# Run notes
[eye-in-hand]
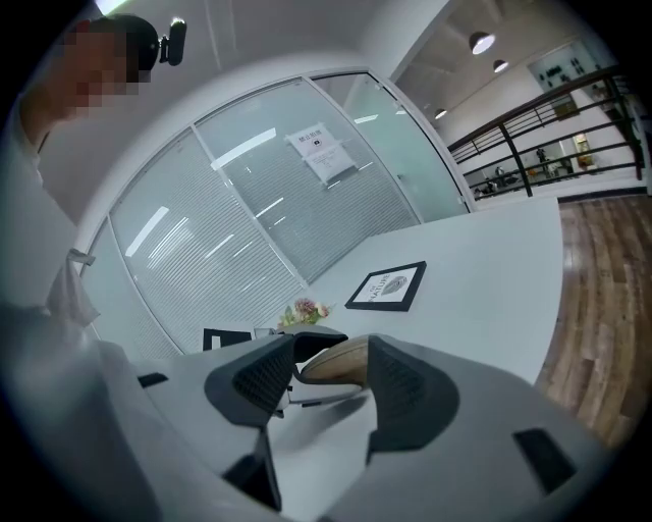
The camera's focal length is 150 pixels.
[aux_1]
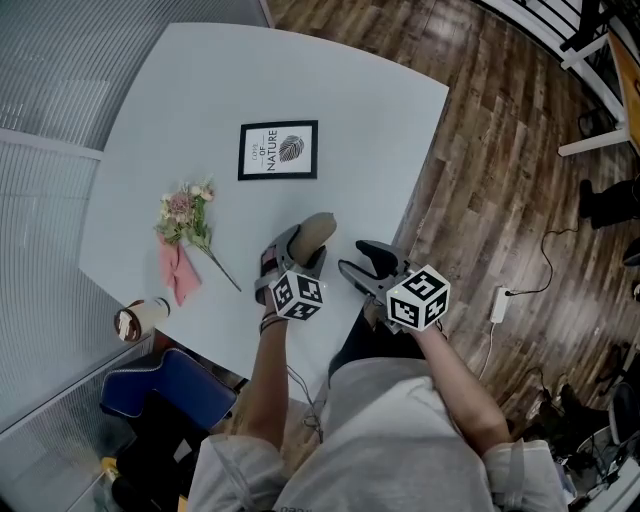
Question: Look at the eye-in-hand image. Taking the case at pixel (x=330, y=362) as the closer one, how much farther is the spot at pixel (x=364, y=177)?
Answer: Roughly 917 mm

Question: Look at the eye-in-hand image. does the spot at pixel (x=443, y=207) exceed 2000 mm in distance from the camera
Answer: No

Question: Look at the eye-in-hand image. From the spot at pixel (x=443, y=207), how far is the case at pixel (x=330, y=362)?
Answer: Roughly 1813 mm

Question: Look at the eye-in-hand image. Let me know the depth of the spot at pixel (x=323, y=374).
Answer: Roughly 175 mm

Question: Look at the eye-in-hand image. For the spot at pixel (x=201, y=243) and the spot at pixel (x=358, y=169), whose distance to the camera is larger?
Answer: The spot at pixel (x=358, y=169)

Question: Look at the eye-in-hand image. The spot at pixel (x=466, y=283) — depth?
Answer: Roughly 219 mm

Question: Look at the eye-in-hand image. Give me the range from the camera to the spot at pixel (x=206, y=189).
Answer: Roughly 830 mm

